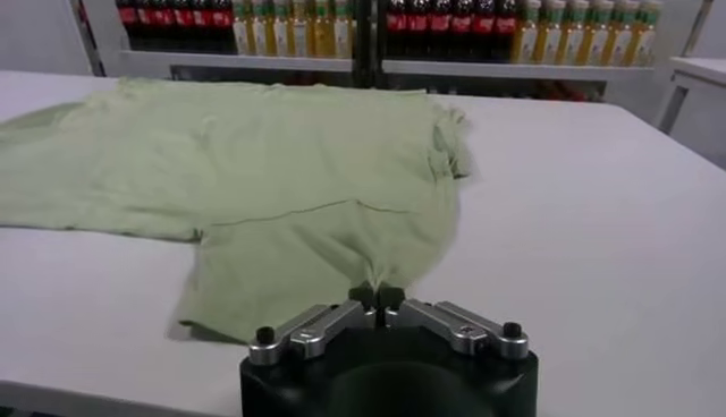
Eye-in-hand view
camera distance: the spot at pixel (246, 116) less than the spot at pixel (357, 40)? yep
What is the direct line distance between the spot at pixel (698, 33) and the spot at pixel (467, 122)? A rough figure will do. As the crow flies, the spot at pixel (698, 33) to the spot at pixel (467, 122) is 104 cm.
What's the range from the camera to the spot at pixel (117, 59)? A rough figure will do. From the lens, the spot at pixel (117, 59) is about 142 cm away.
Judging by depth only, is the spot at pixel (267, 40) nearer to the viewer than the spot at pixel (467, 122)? nope
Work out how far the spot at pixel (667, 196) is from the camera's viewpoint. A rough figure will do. Looking through the camera, the spot at pixel (667, 196) is about 37 cm away.
